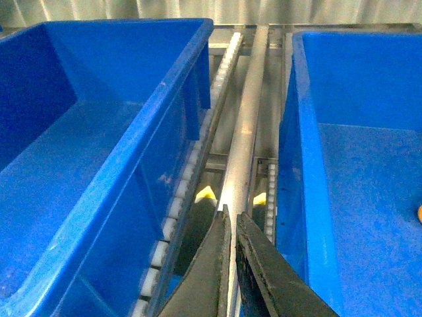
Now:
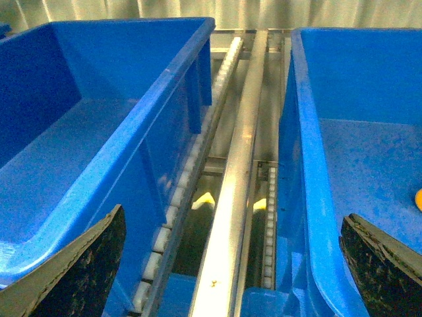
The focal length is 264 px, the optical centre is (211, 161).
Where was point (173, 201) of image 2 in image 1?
[171, 213]
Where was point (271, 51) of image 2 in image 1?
[272, 47]
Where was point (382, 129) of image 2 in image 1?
[385, 135]
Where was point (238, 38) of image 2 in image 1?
[238, 34]
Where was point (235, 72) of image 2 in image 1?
[234, 70]
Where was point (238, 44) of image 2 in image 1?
[238, 40]
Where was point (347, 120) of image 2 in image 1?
[349, 125]
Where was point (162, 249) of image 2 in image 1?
[160, 263]
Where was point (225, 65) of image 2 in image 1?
[224, 63]
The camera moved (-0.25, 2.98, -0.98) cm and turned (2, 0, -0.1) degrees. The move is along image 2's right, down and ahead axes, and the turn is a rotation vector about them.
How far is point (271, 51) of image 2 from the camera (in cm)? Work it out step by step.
Match in image 1: (272, 47)
Lens distortion: small
Without the rotation = (272, 47) rotated by (-2, 0, 0.1) degrees = (271, 58)
Disparity in y = 58 - 51 = 7 px, too small to triangulate
Estimated depth ~ 99.9 cm
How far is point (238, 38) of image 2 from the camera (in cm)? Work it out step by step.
Match in image 1: (238, 34)
Lens distortion: small
Without the rotation = (238, 34) rotated by (-2, 0, 0.1) degrees = (238, 45)
Disparity in y = 45 - 38 = 7 px, too small to triangulate
Estimated depth ~ 100.2 cm
